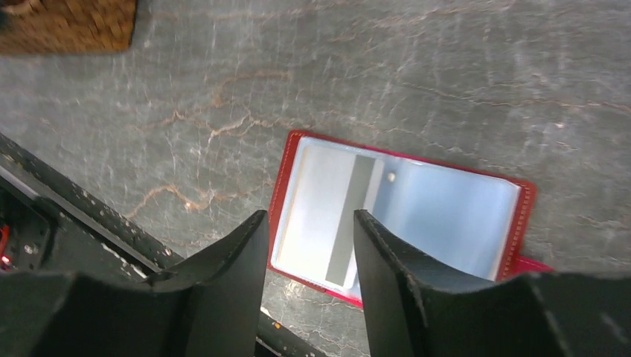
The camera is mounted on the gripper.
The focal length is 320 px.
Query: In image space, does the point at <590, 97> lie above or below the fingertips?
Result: In the picture, the point at <590, 97> is above the fingertips.
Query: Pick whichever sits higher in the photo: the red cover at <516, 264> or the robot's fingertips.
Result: In the photo, the robot's fingertips appear higher than the red cover at <516, 264>.
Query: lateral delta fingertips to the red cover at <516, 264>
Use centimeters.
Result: Estimate: 11.3 centimeters to the right.
